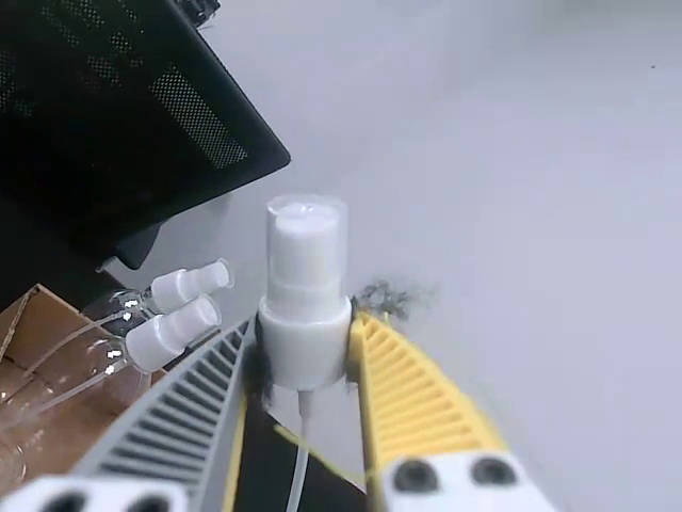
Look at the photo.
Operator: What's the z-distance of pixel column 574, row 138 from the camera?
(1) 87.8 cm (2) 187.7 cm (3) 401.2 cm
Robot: 1
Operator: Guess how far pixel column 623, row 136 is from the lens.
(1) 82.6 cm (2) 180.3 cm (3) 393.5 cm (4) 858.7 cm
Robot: 1
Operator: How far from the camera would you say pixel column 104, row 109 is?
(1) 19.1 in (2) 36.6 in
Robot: 1
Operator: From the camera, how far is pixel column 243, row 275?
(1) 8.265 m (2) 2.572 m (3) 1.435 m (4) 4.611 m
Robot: 3
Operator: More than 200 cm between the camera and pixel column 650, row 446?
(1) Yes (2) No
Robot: 2
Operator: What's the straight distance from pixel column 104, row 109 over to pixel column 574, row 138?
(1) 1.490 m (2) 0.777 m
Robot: 2
